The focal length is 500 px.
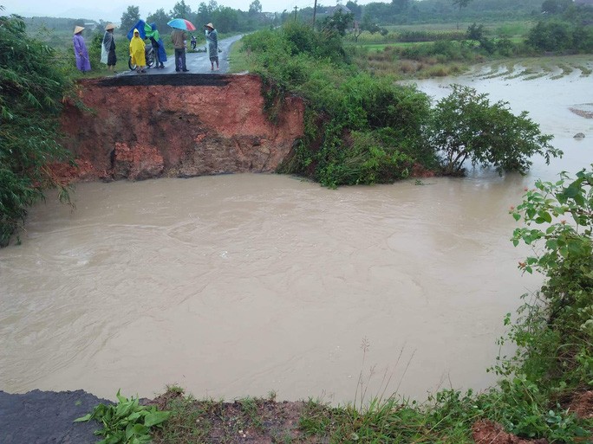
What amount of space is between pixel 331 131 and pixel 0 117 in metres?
6.49

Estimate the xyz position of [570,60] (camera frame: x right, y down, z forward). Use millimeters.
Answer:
(18667, -11029, 33719)

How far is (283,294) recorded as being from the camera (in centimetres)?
656

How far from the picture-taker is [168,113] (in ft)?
36.9

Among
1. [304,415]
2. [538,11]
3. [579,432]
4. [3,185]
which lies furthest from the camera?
[538,11]

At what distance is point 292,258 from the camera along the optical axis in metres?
7.59

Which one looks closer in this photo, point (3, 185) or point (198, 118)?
point (3, 185)

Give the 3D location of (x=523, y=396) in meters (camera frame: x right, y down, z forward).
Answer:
(1.66, 1.28, 3.62)

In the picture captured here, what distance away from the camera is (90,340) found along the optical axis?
18.7 ft

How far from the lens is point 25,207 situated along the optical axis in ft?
31.4

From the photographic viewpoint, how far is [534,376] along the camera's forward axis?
4.02 meters

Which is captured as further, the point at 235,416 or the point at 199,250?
the point at 199,250

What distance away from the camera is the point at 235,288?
675cm

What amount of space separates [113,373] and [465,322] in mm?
3995

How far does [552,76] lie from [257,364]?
27459 millimetres

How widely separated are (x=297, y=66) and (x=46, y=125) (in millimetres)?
5738

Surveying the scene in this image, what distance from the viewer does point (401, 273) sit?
7055 millimetres

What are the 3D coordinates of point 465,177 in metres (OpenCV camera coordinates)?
(3.88, -1.02, 11.39)

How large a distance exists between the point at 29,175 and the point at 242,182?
427 cm

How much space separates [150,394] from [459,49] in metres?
35.2

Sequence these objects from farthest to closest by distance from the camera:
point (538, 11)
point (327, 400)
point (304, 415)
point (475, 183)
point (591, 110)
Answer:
point (538, 11), point (591, 110), point (475, 183), point (327, 400), point (304, 415)

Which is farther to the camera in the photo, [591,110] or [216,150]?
[591,110]

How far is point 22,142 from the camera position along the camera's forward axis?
8.01 metres
